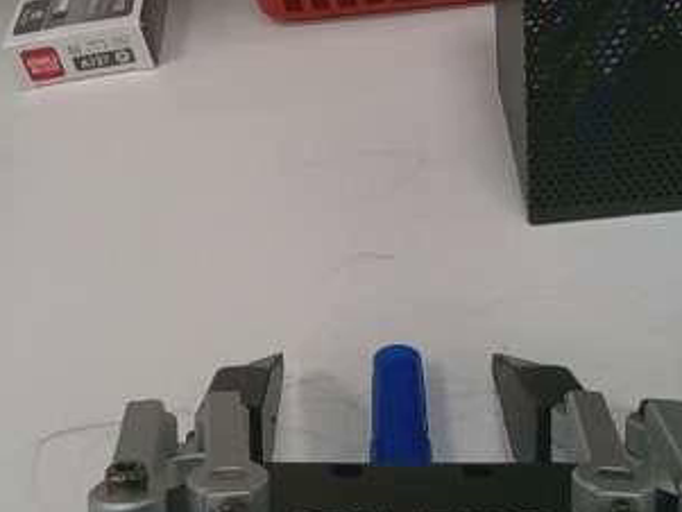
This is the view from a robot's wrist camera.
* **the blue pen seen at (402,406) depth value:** 8 inches
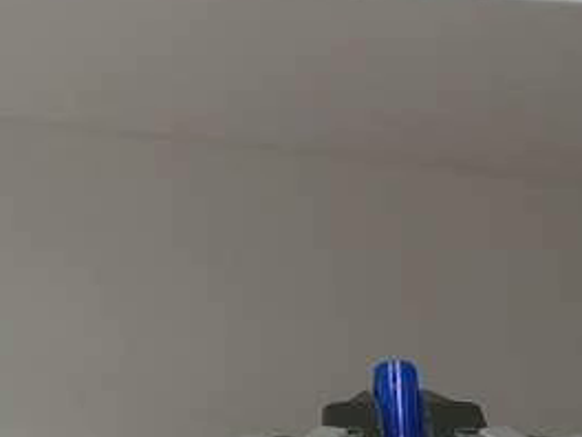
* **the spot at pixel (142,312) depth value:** 19 inches
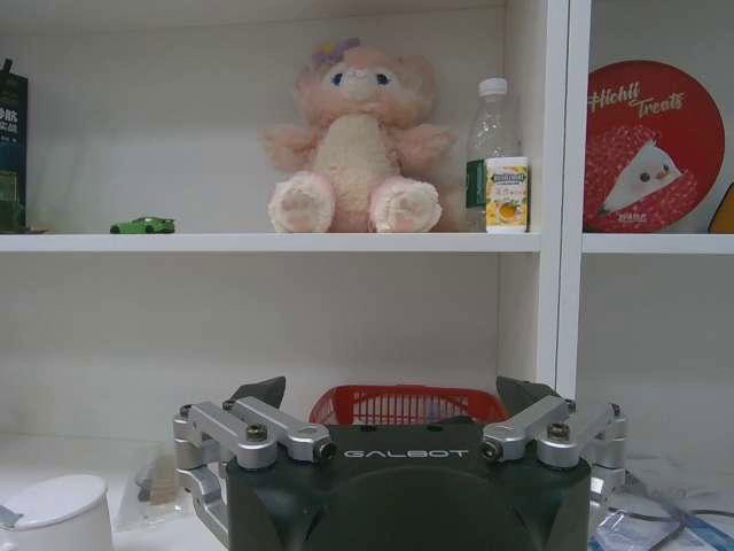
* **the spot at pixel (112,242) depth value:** 19 inches
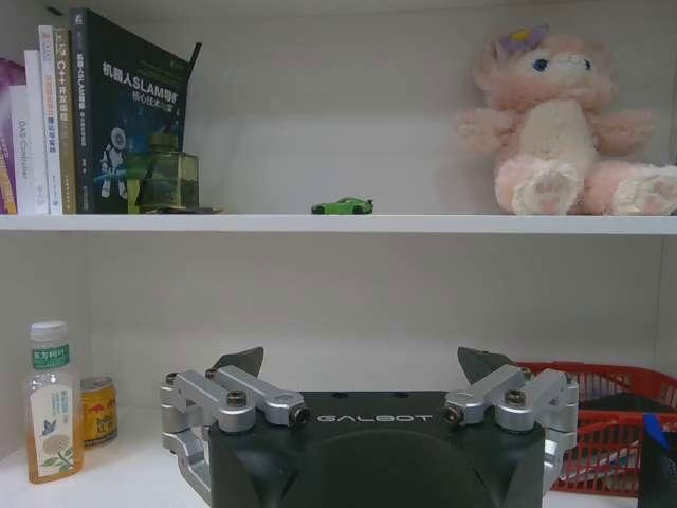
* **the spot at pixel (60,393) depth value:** 21 inches
